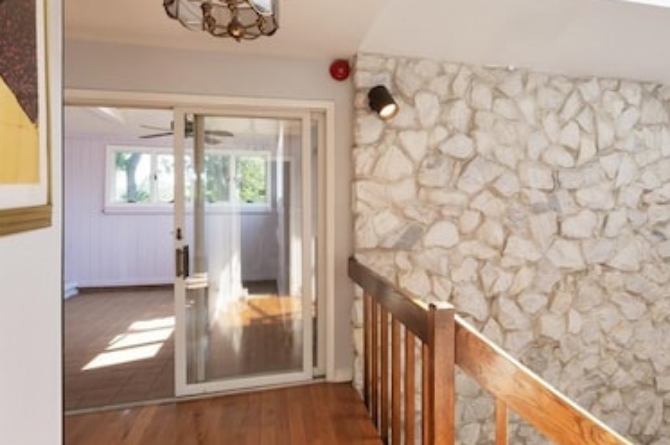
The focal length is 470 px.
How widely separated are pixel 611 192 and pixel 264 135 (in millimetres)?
2549

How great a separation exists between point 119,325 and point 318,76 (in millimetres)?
3554

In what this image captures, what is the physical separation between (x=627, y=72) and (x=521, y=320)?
1976mm

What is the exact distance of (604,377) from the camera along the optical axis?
3.27m

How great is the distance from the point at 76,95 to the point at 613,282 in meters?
3.77

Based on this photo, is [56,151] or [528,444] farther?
[528,444]

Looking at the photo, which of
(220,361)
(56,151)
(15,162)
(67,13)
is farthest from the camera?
(220,361)

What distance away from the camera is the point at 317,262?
325cm

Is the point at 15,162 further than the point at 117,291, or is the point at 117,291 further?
the point at 117,291

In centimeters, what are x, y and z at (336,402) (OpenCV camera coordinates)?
(3, 109, 286)

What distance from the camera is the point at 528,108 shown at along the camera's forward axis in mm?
3169

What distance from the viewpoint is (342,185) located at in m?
3.13

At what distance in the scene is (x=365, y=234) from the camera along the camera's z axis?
9.91 feet

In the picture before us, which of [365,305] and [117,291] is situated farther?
[117,291]

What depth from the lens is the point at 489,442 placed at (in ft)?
10.1

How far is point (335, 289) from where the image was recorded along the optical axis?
313 cm

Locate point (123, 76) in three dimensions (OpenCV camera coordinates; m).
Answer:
(-1.21, -0.86, 3.02)

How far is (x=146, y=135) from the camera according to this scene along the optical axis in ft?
21.4

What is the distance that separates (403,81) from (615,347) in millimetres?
2514

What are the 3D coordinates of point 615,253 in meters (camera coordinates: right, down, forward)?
(2.12, 0.24, 3.29)

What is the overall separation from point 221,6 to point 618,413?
12.2 ft

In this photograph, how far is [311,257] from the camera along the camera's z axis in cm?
327

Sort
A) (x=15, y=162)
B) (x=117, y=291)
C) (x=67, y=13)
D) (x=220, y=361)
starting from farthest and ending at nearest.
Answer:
(x=117, y=291) → (x=220, y=361) → (x=67, y=13) → (x=15, y=162)
